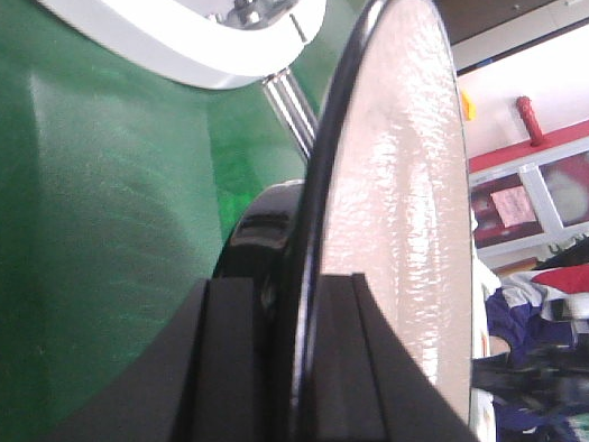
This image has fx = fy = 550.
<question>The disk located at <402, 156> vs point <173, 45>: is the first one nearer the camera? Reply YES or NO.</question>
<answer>YES.</answer>
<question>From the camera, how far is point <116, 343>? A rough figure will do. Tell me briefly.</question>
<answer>About 30 cm.</answer>
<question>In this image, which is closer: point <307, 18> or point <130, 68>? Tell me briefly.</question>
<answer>Looks like point <130, 68>.</answer>
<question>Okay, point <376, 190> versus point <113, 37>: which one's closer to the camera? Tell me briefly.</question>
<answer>Point <376, 190>.</answer>
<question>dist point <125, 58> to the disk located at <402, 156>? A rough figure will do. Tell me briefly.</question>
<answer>~23 cm</answer>
